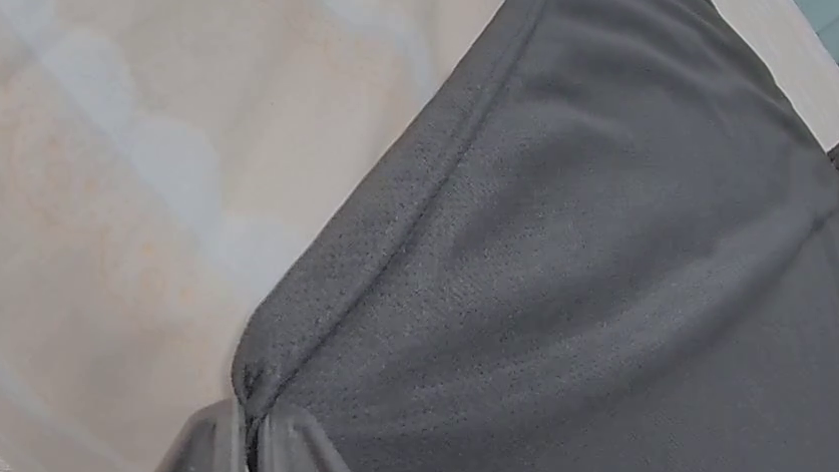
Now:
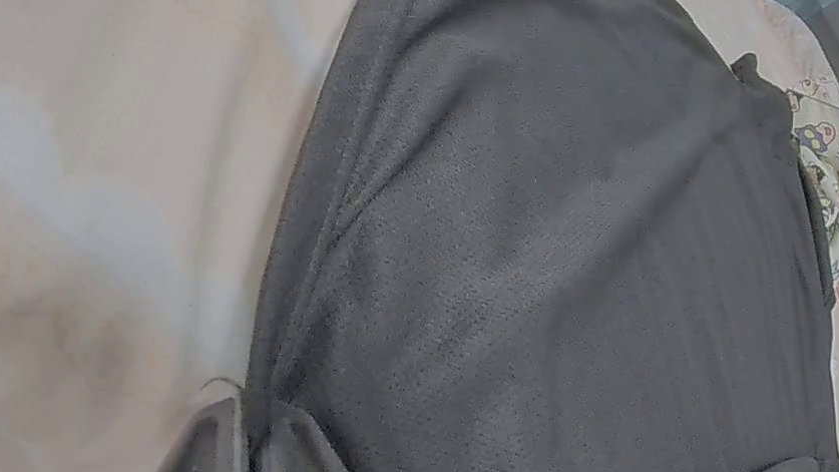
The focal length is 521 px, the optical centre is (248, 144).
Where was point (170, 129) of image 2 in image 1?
[324, 177]
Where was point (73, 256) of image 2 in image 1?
[230, 284]
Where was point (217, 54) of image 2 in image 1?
[364, 112]
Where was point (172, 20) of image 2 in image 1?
[326, 77]
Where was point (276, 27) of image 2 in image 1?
[416, 91]
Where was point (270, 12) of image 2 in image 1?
[410, 77]
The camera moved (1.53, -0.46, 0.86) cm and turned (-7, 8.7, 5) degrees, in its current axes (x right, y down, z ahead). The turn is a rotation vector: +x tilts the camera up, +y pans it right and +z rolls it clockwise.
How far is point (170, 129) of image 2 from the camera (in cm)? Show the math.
Match in image 1: (324, 177)
Lens distortion: small
Corrected for the turn = (324, 177) rotated by (7, -8.7, -5) degrees = (244, 110)
Disparity in x = 244 - 170 = 74 px
Pixels from centre = 244 - 248 = -4 px
Depth = (focal length × move right - pixels from centre × move ahead) / disparity = (521 × 1.53 - (-4) × 0.86) / 74 = (797.13 - (-3.44)) / 74 = 800.57 / 74 = 10.8 cm
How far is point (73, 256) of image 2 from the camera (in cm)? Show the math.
Match in image 1: (230, 284)
Lens distortion: small
Corrected for the turn = (230, 284) rotated by (7, -8.7, -5) degrees = (161, 224)
Disparity in x = 161 - 73 = 88 px
Pixels from centre = 161 - 248 = -87 px
Depth = (focal length × move right - pixels from centre × move ahead) / disparity = (521 × 1.53 - (-87) × 0.86) / 88 = (797.13 - (-74.82)) / 88 = 871.95 / 88 = 9.9 cm
